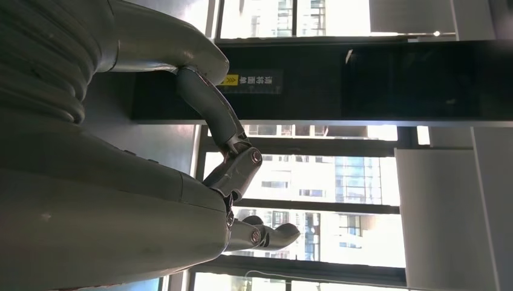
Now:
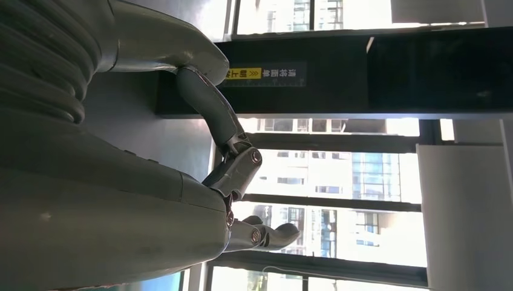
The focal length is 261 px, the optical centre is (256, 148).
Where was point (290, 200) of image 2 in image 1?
[273, 204]
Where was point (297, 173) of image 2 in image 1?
[281, 177]
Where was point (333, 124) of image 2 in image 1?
[316, 129]
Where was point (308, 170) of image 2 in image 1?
[292, 174]
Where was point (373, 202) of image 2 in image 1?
[355, 205]
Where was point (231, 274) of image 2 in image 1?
[214, 279]
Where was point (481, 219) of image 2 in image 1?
[456, 220]
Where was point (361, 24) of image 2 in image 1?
[342, 32]
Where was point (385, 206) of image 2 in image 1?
[367, 209]
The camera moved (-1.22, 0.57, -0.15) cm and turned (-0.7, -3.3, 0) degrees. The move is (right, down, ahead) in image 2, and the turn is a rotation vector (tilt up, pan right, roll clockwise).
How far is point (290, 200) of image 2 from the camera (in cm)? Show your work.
In image 1: (273, 204)
Lens distortion: small
Without the rotation = (273, 204) rotated by (0.7, 3.3, 0) degrees = (288, 201)
Disparity in x = 288 - 290 = -2 px, too small to triangulate
Depth by eye: about 220.1 cm
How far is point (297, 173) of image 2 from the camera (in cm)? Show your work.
In image 1: (281, 177)
Lens distortion: small
Without the rotation = (281, 177) rotated by (0.7, 3.3, 0) degrees = (296, 174)
Disparity in x = 296 - 297 = -1 px, too small to triangulate
Depth by eye: about 224.1 cm
